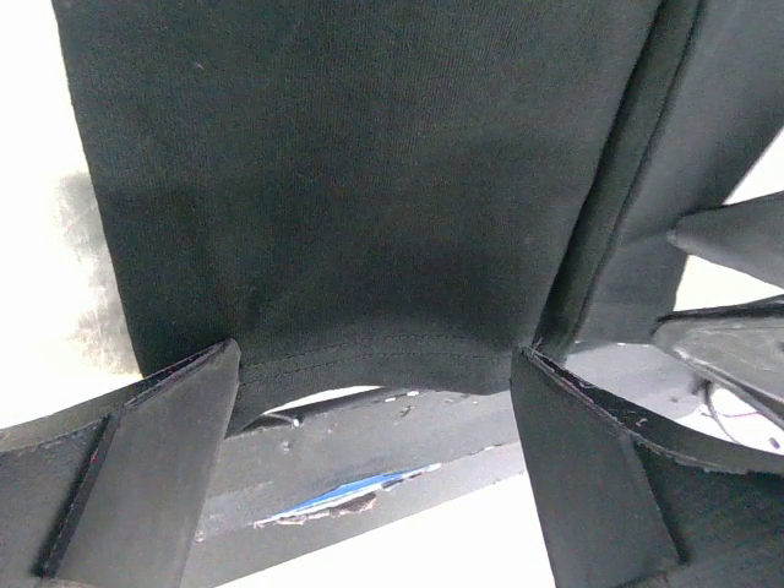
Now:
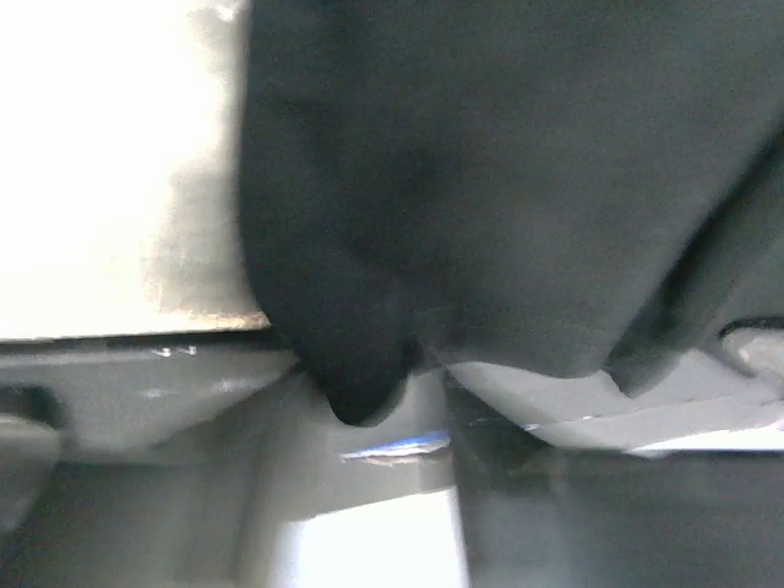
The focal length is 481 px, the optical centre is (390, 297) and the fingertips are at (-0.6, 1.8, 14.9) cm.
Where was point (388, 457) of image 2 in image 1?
[298, 516]
